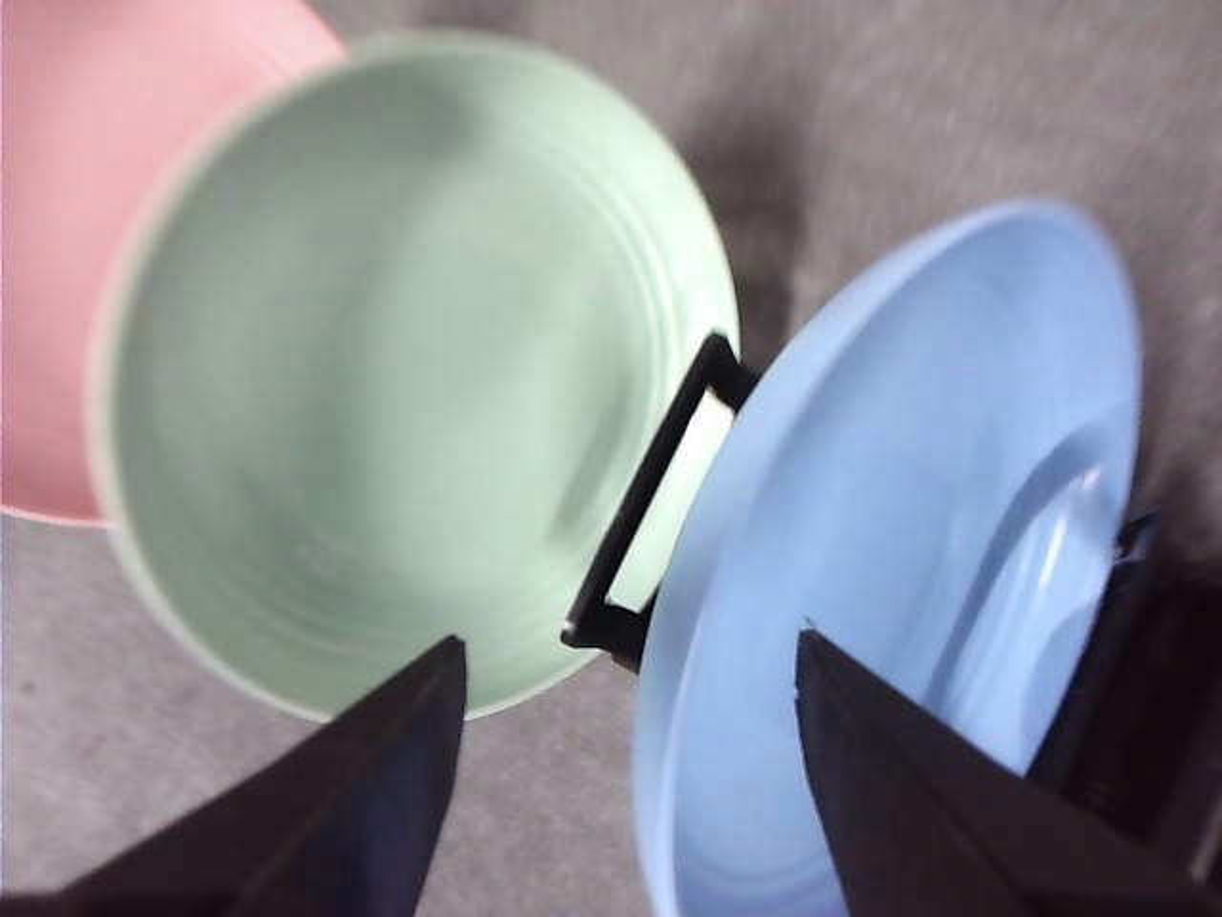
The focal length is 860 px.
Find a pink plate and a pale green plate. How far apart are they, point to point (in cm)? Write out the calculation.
Pink plate: pixel (117, 85), depth ≈ 30.5 cm
Pale green plate: pixel (413, 314), depth ≈ 26.3 cm
Difference across the image ≈ 14.5 cm
Depth difference = 30.5 - 26.3 = 4.2 cm
Straight-line distance = √(difference across the image² + depth difference²) = √(14.5² + 4.2²) = 15.1 cm
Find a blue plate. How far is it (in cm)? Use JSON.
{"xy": [913, 495], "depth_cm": 24.4}
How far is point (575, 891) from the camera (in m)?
0.310
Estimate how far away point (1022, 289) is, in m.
0.220
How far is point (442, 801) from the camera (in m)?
0.111
